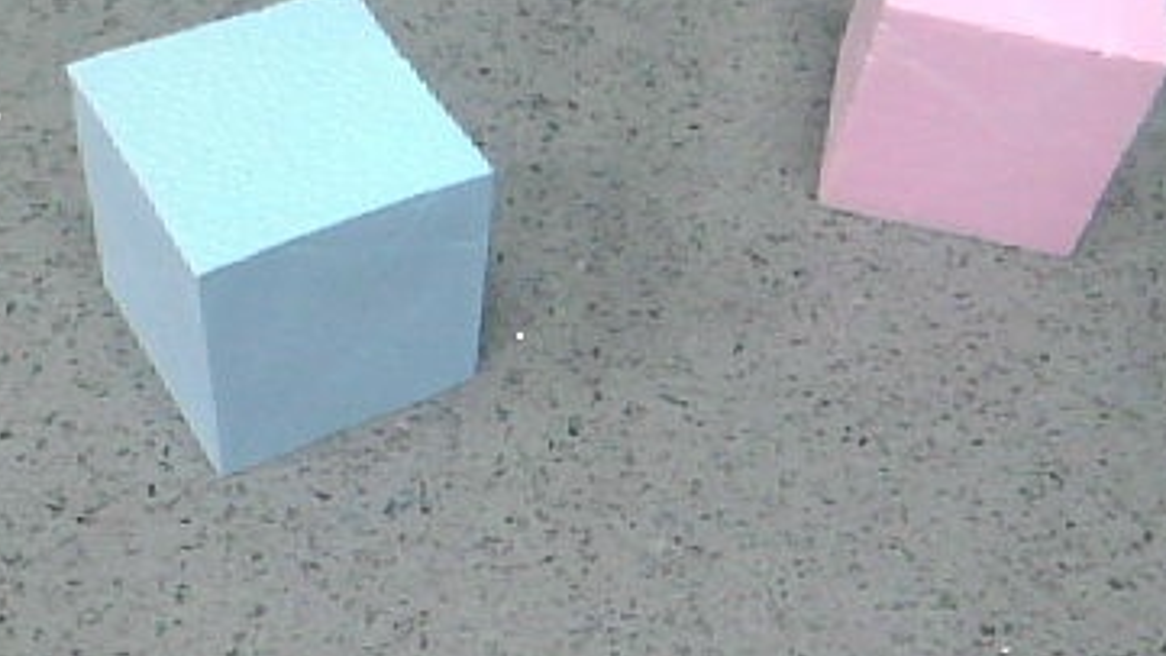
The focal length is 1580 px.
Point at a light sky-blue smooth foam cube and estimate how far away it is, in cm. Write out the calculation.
Pixel: (292, 198)
Edges: (231, 21), (363, 420)
Span in pixels = √((363 - 231)² + (420 - 21)²) = 420 px
Physical span ≈ 8.2 cm
Depth = focal length · physical span / span in pixels = 1580 · 8.2 / 420 = 30.8 cm
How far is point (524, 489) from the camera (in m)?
0.327
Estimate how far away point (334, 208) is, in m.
0.284
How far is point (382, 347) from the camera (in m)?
0.316
